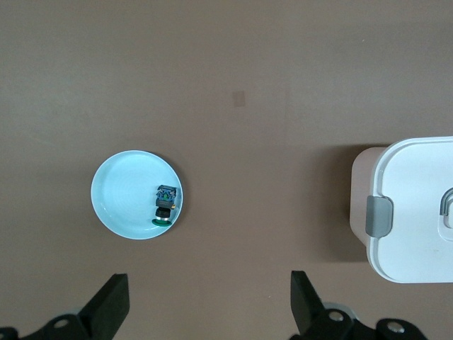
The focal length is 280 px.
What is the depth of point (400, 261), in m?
0.43
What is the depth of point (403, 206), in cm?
41.8
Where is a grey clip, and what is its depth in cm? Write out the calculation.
Position in the image: (379, 207)
Endpoints: (378, 237), (380, 197)
Size in the image = sqrt((380 - 378)^2 + (237 - 197)^2) = 40 px
True size ≈ 6.4 cm
Distance from the camera = focal length * true size / size in the image = 280 * 6.4 / 40 = 44.8 cm
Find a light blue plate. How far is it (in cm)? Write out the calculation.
Position in the image: (128, 180)
Endpoints: (105, 225), (168, 163)
Size in the image = sqrt((168 - 105)^2 + (225 - 163)^2) = 88 px
True size ≈ 18.2 cm
Distance from the camera = focal length * true size / size in the image = 280 * 18.2 / 88 = 57.9 cm
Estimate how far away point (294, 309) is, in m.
0.14
